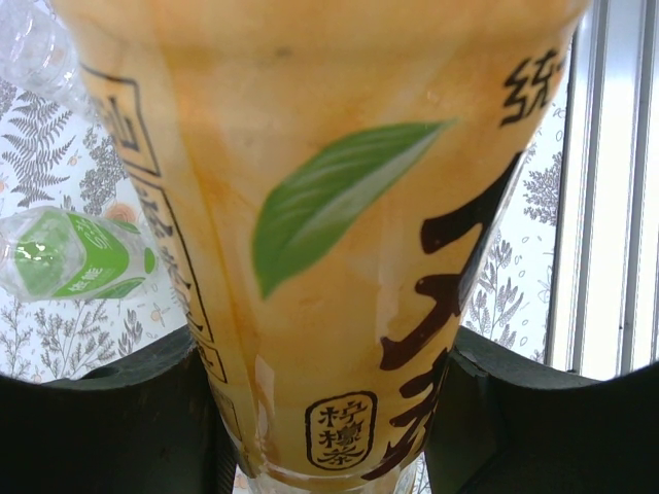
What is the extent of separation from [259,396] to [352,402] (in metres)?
0.018

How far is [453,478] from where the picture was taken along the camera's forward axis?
0.094 meters

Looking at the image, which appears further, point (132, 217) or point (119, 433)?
point (132, 217)

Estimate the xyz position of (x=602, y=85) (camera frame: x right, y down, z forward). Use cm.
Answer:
(20.2, -11.8, 29.0)

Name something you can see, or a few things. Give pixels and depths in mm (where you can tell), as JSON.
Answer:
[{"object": "yellow-orange labelled bottle", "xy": [340, 258], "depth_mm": 56}, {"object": "colourless bottle", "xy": [36, 53]}]

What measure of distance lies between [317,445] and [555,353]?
257mm

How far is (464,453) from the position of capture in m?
0.086

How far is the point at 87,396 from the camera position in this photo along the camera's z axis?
0.053m

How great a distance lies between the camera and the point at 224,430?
0.343 ft

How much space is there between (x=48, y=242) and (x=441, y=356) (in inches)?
10.76

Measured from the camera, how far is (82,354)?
383 mm

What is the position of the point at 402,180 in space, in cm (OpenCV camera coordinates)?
(1.0, -0.8, 5.0)

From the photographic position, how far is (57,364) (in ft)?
1.280

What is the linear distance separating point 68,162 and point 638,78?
0.507 metres

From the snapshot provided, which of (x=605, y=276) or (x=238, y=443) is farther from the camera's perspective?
(x=605, y=276)

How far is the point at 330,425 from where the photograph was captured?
8.0 cm

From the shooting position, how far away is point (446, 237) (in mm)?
57

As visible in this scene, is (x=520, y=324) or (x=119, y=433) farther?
(x=520, y=324)
